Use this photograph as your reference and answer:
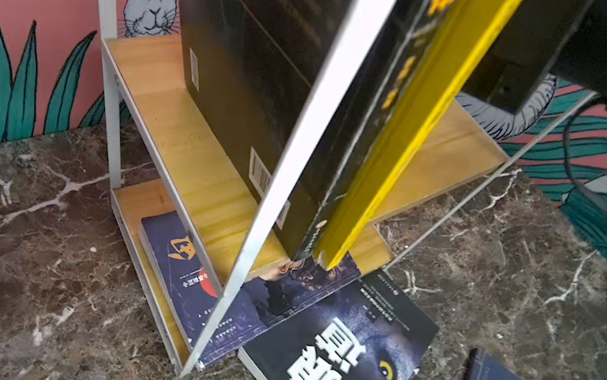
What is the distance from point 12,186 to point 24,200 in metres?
0.023

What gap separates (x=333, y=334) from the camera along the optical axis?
16.14 inches

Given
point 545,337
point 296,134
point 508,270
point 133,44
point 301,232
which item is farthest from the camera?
point 508,270

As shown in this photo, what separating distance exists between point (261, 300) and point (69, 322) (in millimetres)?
194

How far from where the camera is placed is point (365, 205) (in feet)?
0.545

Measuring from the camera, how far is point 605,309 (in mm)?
627

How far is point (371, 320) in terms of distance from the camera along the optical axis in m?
0.440

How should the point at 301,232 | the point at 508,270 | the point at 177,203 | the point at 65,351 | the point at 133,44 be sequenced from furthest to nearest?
the point at 508,270
the point at 65,351
the point at 133,44
the point at 177,203
the point at 301,232

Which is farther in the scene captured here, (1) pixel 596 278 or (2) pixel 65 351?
(1) pixel 596 278

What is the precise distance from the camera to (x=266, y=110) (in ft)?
0.535

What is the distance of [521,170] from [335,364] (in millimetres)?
573

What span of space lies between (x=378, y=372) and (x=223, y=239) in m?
0.281

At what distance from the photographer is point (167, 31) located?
46.3cm

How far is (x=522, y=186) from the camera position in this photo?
2.431 feet

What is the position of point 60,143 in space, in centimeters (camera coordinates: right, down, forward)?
(-31.1, -5.5, 43.1)

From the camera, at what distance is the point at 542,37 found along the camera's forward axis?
0.520 feet

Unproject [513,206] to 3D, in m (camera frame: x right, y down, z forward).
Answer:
(0.357, 0.032, 0.698)

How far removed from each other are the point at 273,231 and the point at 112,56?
170 mm

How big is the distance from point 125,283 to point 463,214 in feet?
1.727

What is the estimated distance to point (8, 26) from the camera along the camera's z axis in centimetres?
34.5

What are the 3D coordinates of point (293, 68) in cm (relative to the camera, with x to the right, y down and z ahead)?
(-0.5, -3.8, 12.9)

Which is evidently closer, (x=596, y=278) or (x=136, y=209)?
(x=136, y=209)

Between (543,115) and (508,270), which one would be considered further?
(543,115)
